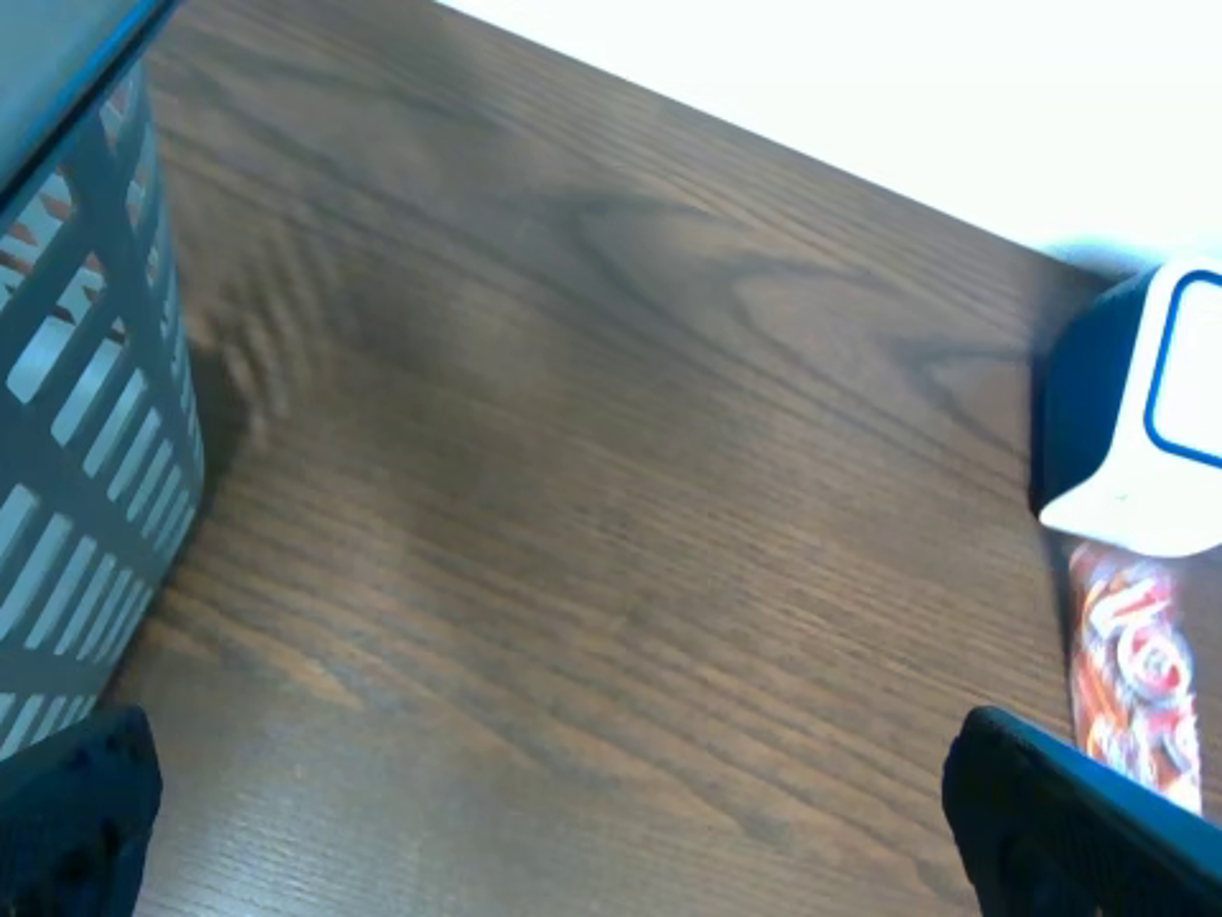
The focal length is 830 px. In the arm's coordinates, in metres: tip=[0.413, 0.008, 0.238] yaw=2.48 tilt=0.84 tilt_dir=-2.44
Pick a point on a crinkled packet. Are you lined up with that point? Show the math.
Crinkled packet: at (1131, 650)
Going straight down, the gripper lands at: (401, 764)
Gap right in the image: about 0.351 m
Gap up in the image: about 0.055 m
Image right, in the arm's axes = (cos(yaw), sin(yaw)) = (cos(2.48), sin(2.48)) = (-0.789, 0.614)
Image up, in the arm's axes = (-sin(yaw), cos(yaw)) = (-0.614, -0.789)
Move = gap right * image right + gap up * image up = 0.351 * (-0.789, 0.614) + 0.055 * (-0.614, -0.789) = (-0.311, 0.172) m
Goal = tip + move = (0.413, 0.008) + (-0.311, 0.172) = (0.102, 0.180) m
Distance to move = sqrt((-0.311)^2 + 0.172^2) = 0.355 m
Lined up (within 0.02 m)? 0.355 >= 0.02, so no
